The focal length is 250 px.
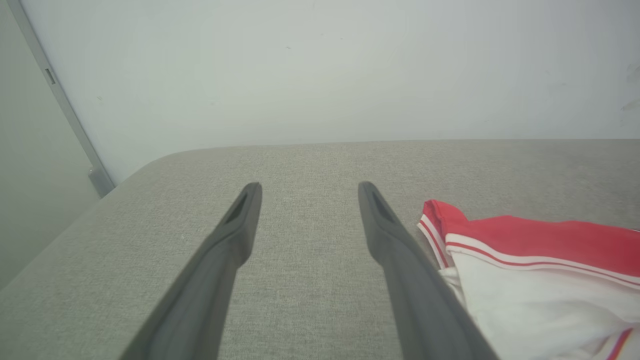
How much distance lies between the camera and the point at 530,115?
23.82 inches

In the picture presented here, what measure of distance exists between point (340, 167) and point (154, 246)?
0.858 ft

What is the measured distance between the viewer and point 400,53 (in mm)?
545

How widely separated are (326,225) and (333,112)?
406mm

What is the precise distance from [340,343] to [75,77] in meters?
0.869

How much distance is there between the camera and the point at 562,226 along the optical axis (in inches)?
8.80

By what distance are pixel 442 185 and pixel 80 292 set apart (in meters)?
0.422

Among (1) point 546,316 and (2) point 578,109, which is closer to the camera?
(1) point 546,316

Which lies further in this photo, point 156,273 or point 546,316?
point 156,273

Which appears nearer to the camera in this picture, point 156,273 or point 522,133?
point 156,273

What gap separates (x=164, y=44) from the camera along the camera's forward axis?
55.4 cm

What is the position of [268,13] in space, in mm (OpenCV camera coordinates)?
(-113, -335, 515)

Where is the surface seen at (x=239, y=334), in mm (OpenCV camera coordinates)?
(-63, 127, 184)

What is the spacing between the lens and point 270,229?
0.895 ft

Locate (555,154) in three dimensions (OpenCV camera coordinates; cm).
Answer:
(38.7, -2.7, 38.9)

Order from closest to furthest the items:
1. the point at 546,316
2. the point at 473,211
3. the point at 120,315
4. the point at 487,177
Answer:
1. the point at 546,316
2. the point at 120,315
3. the point at 473,211
4. the point at 487,177

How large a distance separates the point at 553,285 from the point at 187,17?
0.727 m

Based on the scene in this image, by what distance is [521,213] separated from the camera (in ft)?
0.888

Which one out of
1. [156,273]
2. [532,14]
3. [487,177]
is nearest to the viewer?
[156,273]

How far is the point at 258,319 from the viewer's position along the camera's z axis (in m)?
0.193

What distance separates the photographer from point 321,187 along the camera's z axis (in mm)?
337

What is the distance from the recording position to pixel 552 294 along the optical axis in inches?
7.05

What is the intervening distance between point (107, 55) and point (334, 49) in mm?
555
